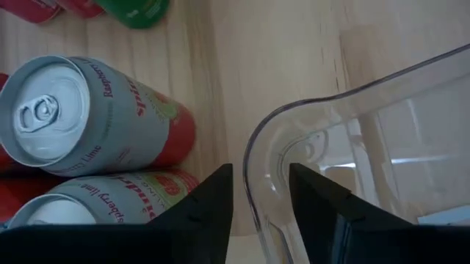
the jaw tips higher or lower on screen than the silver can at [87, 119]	lower
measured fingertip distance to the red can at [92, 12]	258mm
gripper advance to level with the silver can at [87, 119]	8mm
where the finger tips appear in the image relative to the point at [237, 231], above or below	above
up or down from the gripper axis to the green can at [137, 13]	up
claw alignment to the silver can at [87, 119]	79mm left and 24mm up
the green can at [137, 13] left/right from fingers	104mm left
